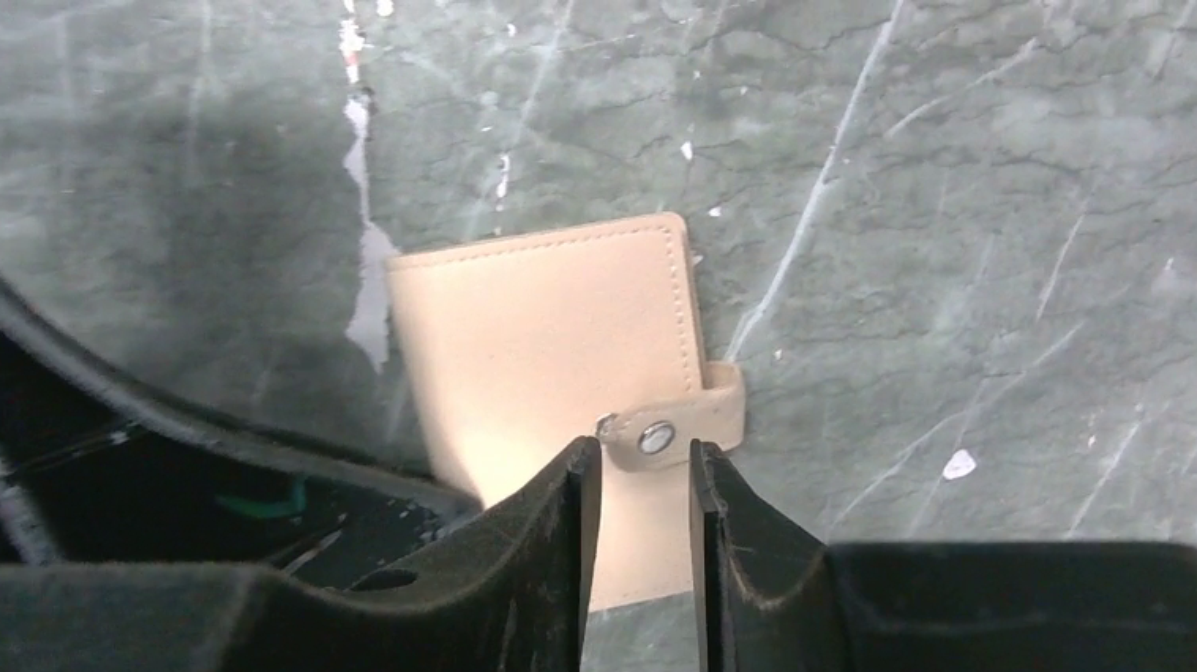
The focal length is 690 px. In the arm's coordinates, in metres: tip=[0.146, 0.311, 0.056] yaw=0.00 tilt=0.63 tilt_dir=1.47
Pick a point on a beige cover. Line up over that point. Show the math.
Beige cover: pixel (544, 319)
Where the gripper would land: (641, 417)
Gap right in the image ≈ -0.024 m
Gap up in the image ≈ 0.026 m
Image right, in the arm's axes = (cos(yaw), sin(yaw)) = (cos(0.00), sin(0.00)) = (1.000, 0.000)
Image up, in the arm's axes = (-sin(yaw), cos(yaw)) = (0.000, 1.000)
Move = gap right × image right + gap up × image up = -0.024 × (1.000, 0.000) + 0.026 × (0.000, 1.000) = (-0.024, 0.026) m
Goal = tip + move = (0.146, 0.311) + (-0.024, 0.026) = (0.122, 0.337) m
Distance to move = √((-0.024)² + 0.026²) = 0.035 m
Lined up before moving (within 0.02 m)? 0.035 ≥ 0.02, so no
